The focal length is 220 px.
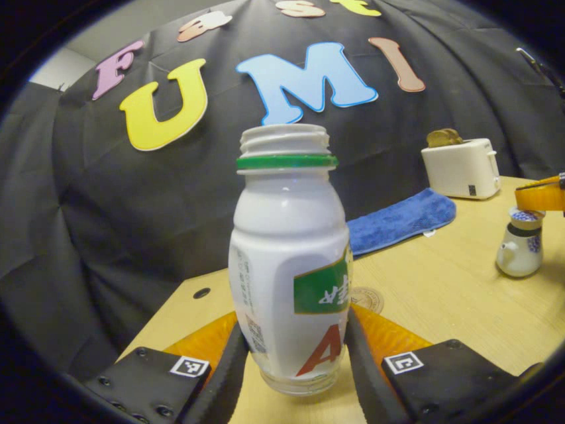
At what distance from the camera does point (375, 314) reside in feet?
0.355

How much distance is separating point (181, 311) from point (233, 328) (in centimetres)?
46.4

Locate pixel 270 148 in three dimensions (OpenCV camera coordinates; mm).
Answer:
(-5, -28, 78)

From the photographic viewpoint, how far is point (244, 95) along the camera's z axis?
1.746ft

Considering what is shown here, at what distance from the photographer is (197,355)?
0.072 metres

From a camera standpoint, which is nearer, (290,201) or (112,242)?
(290,201)

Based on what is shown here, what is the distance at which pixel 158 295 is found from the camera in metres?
0.642

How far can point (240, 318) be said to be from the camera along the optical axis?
0.095m

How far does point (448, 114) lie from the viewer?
0.530 m

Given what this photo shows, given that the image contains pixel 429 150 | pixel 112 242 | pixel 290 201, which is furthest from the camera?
pixel 112 242

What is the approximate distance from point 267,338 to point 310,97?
63.6 centimetres

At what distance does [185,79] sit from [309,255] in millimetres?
764

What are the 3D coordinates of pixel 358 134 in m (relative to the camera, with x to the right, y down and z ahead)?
(0.218, -0.260, 0.553)

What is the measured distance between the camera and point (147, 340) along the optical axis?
0.323 meters

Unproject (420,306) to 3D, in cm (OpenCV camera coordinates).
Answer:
(18.1, 14.1, 20.8)

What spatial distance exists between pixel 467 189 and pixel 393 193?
24.1 cm

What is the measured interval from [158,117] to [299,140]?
2.307ft

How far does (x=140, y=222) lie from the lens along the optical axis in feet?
1.985

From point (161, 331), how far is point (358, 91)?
910 mm

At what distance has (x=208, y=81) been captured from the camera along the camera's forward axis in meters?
0.523

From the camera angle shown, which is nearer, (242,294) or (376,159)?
(242,294)

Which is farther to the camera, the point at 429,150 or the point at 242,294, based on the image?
the point at 429,150

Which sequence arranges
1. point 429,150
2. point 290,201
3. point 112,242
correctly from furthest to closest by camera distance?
1. point 112,242
2. point 429,150
3. point 290,201
